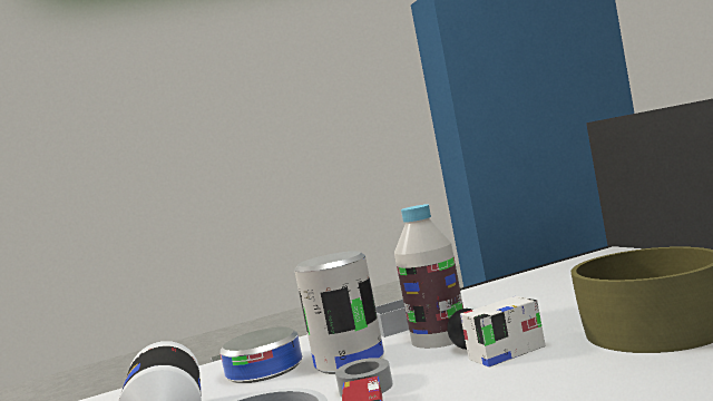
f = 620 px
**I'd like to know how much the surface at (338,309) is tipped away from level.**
90 degrees

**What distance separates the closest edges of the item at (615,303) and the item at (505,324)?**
3.5 centimeters

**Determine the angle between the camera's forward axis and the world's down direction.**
87 degrees

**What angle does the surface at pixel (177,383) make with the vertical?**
38 degrees

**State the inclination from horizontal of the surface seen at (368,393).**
0 degrees

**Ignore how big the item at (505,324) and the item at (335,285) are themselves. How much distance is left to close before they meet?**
9.3 centimeters

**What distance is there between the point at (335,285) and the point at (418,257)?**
9.0 centimeters

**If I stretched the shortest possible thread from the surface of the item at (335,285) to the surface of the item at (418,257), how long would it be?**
3.2 centimeters

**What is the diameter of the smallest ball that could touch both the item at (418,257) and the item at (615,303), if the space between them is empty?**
11.6 centimeters

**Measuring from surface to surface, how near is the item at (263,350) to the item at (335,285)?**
2.0 centimeters

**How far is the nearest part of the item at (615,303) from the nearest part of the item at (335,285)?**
19.3 centimeters

